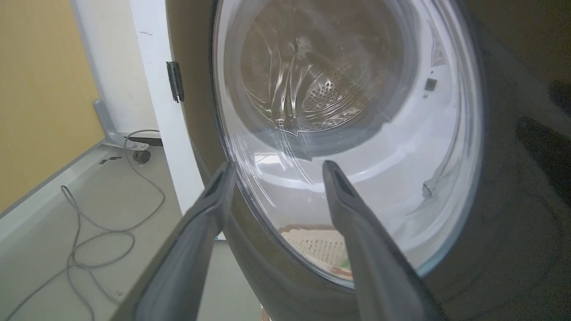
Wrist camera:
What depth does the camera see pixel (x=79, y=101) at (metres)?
0.800
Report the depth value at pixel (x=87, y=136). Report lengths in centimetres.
85.1
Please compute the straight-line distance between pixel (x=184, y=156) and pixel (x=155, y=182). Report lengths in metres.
0.499
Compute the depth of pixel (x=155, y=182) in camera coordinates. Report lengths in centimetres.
84.8
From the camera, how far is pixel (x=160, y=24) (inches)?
12.7
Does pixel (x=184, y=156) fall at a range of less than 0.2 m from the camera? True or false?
False
